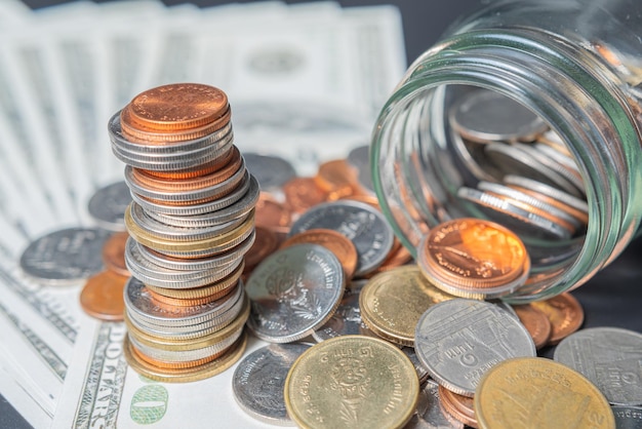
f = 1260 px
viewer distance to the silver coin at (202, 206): 21 cm.
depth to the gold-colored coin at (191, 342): 22 cm.
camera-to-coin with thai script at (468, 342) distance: 22 cm.
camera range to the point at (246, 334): 24 cm.
